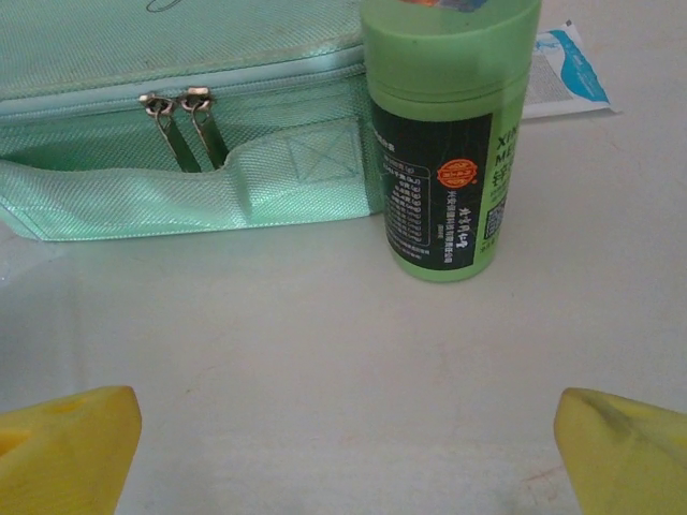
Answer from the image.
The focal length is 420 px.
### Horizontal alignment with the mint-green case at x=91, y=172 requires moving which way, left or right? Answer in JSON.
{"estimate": "left"}

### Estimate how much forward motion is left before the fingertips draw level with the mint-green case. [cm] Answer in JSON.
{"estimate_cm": 10.2}

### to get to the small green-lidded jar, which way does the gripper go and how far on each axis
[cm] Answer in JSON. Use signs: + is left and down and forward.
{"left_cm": -2.6, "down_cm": -6.9, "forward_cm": 5.3}

